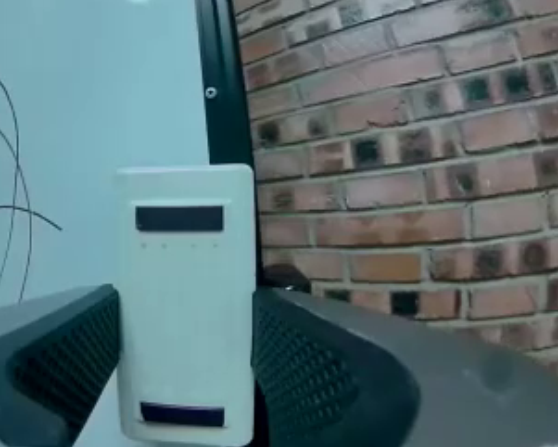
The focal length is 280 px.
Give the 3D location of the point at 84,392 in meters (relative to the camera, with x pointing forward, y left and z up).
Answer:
(0.069, 0.054, -0.056)

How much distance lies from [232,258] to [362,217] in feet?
1.353

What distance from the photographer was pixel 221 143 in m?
0.123

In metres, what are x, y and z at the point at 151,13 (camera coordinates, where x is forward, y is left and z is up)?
(0.108, 0.062, 0.109)

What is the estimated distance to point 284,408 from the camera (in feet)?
0.287

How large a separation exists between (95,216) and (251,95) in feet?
1.583

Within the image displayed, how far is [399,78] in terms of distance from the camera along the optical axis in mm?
421

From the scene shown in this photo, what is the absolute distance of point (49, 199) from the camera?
0.111 m

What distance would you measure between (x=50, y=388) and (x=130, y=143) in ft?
0.344

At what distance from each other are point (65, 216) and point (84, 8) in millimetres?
121

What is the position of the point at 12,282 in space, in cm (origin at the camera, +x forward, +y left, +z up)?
(11.2, 14.1, -4.3)

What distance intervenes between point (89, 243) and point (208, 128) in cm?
8.2

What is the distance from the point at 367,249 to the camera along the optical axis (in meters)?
0.486

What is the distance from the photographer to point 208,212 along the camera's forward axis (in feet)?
0.310

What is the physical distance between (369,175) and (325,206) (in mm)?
91

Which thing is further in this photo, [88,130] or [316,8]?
[316,8]

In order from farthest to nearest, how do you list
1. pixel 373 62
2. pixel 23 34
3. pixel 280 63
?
pixel 280 63 > pixel 373 62 > pixel 23 34

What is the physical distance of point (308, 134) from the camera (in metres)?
0.493

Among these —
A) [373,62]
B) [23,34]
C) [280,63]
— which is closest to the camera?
[23,34]

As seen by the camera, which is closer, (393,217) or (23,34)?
(23,34)

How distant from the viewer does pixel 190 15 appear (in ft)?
0.369

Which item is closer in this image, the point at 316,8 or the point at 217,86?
the point at 217,86

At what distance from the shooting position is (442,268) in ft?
1.466
